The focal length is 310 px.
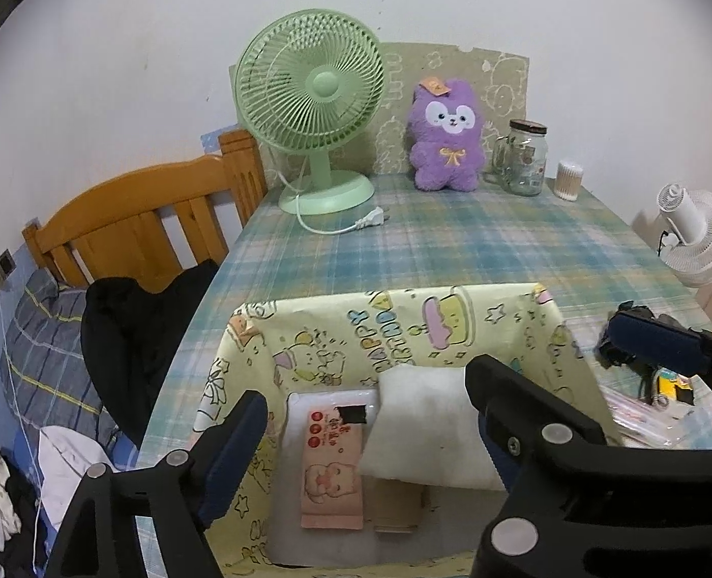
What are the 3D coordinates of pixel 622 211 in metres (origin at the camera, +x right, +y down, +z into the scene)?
(0.738, -0.237, 0.618)

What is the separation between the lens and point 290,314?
18.1cm

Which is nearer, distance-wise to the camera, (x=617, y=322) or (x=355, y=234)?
(x=617, y=322)

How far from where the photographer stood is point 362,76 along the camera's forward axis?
35.5 centimetres

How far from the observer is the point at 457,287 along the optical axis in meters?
0.176

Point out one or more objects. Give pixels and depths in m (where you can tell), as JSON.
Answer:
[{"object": "glass jar", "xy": [523, 159]}, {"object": "yellow cartoon-print box", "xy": [317, 334], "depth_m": 0.190}, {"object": "green desk fan", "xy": [317, 113], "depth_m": 0.362}, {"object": "purple plush toy", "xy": [446, 139], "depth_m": 0.482}, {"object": "white folded cloth", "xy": [423, 423], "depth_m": 0.151}, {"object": "pink wet-wipe pack", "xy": [332, 469], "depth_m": 0.175}]

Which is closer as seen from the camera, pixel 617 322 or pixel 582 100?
pixel 617 322

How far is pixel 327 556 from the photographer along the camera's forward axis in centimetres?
13.5

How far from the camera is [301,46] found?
303 mm

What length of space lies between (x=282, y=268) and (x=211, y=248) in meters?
0.420

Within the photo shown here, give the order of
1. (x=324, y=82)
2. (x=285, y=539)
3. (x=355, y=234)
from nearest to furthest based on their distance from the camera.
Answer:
(x=285, y=539) < (x=324, y=82) < (x=355, y=234)

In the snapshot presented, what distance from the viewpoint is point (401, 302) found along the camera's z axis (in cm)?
17.8

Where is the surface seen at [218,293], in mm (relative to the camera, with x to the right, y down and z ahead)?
(-171, 3, 362)

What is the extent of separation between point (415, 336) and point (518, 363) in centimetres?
7.5

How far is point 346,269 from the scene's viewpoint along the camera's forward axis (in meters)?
0.371

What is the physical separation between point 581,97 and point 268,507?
845mm

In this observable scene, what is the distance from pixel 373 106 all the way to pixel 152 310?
26.12 inches

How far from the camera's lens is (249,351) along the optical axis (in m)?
0.178
